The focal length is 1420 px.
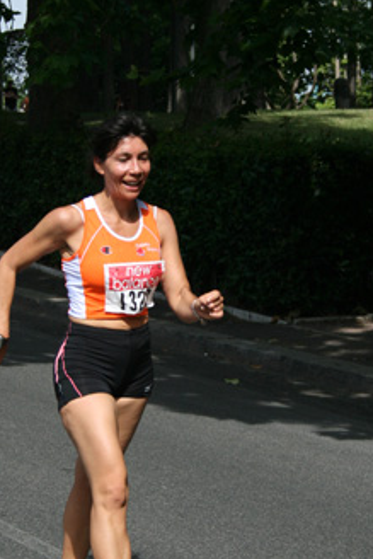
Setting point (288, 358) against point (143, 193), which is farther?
point (143, 193)

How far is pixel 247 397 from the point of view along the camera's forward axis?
1091 centimetres

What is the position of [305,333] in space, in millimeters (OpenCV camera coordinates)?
(1130, 509, 13532)

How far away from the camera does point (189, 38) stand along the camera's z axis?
21.2 metres

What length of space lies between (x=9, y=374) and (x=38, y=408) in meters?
1.56

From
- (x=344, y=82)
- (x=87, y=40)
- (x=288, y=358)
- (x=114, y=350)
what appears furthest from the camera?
(x=344, y=82)

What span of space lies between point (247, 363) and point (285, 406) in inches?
72.8

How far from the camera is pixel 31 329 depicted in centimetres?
1441

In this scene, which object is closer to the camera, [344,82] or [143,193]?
[143,193]

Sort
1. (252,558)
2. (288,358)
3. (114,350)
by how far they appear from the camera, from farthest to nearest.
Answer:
(288,358) → (252,558) → (114,350)

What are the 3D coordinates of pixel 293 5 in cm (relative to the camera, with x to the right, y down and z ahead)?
(119, -304, 1592)

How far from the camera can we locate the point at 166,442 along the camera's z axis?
9008mm

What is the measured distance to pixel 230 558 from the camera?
20.8ft

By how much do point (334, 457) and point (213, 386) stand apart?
2.72m

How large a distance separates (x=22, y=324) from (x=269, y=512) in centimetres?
797

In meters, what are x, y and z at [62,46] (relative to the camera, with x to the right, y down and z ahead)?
(-1.69, -3.17, 19.39)

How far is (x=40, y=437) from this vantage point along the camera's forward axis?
8925 millimetres

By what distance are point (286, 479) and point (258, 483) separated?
216mm

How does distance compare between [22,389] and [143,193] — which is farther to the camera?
[143,193]

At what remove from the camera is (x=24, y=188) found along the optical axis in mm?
19223

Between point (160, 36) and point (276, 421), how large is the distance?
56.8m

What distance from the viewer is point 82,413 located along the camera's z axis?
5.11 m

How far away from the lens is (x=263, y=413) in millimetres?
10238
